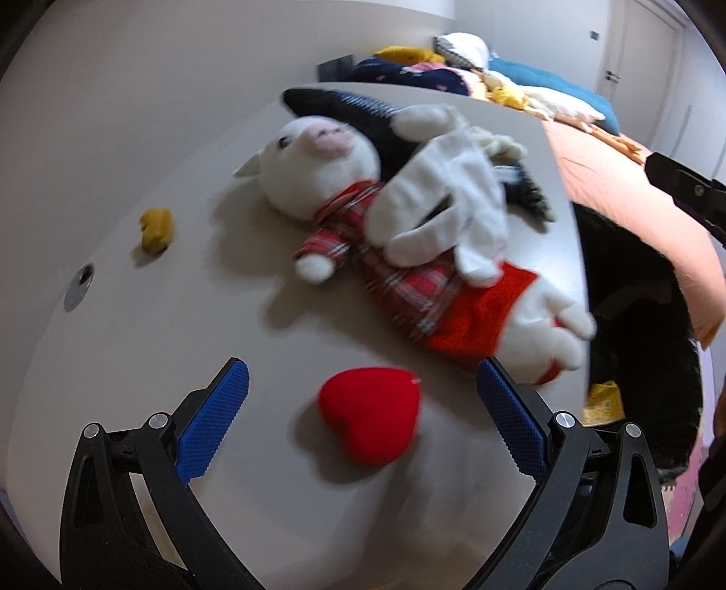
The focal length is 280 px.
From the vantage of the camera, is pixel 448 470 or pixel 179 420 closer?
pixel 179 420

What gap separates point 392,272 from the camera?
5.76 inches

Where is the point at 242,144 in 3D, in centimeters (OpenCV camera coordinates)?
(-16.6, -19.6, 31.8)

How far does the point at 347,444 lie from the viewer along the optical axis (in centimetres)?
10.6

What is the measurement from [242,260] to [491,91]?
1756 millimetres

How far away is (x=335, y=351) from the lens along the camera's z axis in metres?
0.150

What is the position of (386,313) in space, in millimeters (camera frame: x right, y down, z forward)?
(12, 13, 150)

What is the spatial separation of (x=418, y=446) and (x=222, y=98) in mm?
507

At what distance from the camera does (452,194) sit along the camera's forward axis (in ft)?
0.445

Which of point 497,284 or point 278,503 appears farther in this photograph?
point 497,284

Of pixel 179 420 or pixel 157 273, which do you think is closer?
pixel 179 420

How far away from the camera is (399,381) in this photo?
0.119 m

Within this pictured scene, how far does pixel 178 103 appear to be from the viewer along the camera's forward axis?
263 mm

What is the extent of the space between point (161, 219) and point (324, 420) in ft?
0.712

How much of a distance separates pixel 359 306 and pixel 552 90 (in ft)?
6.303

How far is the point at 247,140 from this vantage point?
1.063ft

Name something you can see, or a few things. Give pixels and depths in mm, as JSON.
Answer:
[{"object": "red plush heart", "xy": [370, 419], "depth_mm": 108}, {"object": "white cloth", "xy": [454, 194], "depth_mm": 135}, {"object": "plush pig", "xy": [317, 164], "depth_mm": 152}, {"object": "grey desk", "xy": [190, 345], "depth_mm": 153}]

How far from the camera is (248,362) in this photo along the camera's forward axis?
147 millimetres
